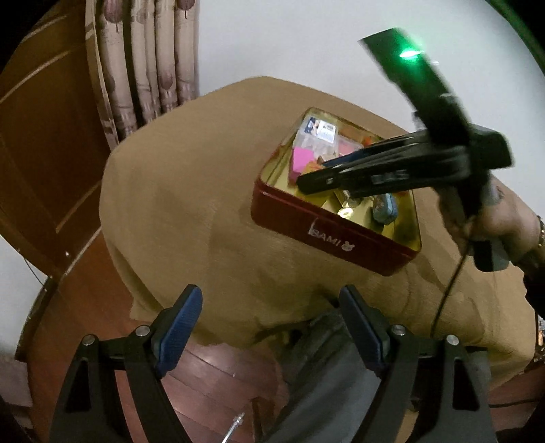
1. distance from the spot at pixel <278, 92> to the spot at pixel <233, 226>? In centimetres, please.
46.7
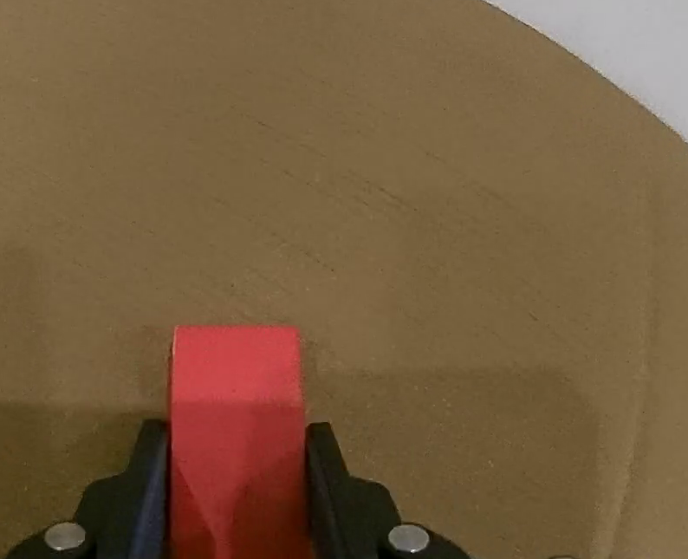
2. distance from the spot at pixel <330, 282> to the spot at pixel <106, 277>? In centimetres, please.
6.4
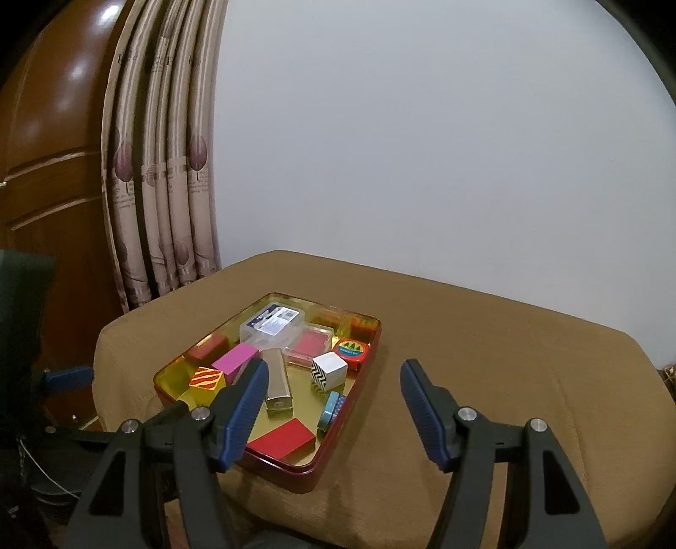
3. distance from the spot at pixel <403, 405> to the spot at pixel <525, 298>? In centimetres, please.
50.7
